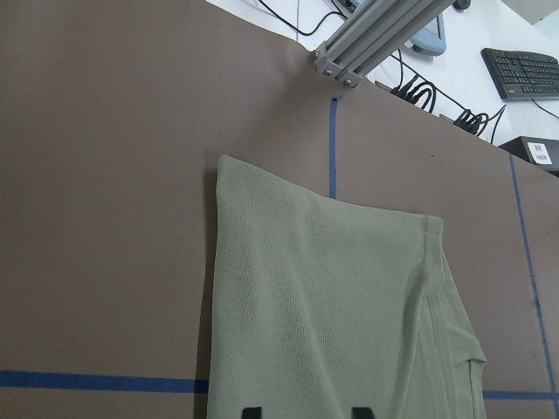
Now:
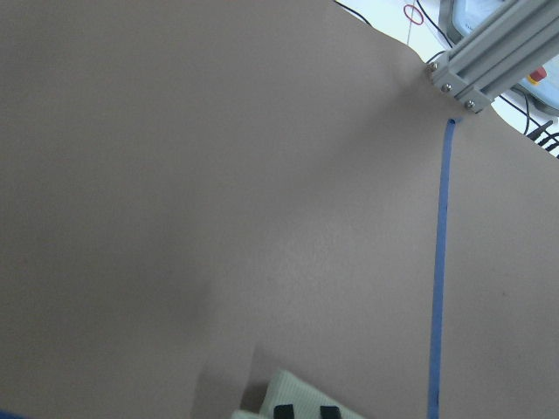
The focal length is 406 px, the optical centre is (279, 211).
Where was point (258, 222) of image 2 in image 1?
[198, 217]
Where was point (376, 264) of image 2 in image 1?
[287, 227]
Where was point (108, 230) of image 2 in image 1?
[94, 248]
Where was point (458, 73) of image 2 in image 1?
[334, 61]
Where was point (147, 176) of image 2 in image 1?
[110, 202]
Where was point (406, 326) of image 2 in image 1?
[312, 266]
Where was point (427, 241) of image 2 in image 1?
[322, 202]
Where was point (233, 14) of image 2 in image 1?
[144, 43]
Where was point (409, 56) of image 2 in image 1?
[294, 49]
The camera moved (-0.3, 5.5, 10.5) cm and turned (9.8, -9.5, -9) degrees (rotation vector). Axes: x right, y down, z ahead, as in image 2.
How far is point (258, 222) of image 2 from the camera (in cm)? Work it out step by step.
Same point in image 1: (198, 217)
Lens distortion: small
With the camera's turn undone = (198, 217) rotated by (-9.8, 9.5, 9) degrees = (260, 279)
Shift in y = 279 − 222 = 57 px
Pixels from centre = 279 − 211 = 68 px
Depth = (focal length × move down − pixels from centre × move ahead) ÷ shift = (406 × 5.5 − 68 × 10.5) ÷ 57 = (2233 − 714) ÷ 57 = 1519 ÷ 57 = 26.6 cm
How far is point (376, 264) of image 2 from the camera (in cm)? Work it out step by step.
Same point in image 1: (287, 227)
Lens distortion: small
With the camera's turn undone = (287, 227) rotated by (-9.8, 9.5, 9) degrees = (348, 305)
Shift in y = 305 − 264 = 41 px
Pixels from centre = 305 − 211 = 94 px
Depth = (focal length × move down − pixels from centre × move ahead) ÷ shift = (406 × 5.5 − 94 × 10.5) ÷ 41 = (2233 − 987) ÷ 41 = 1246 ÷ 41 = 30.4 cm
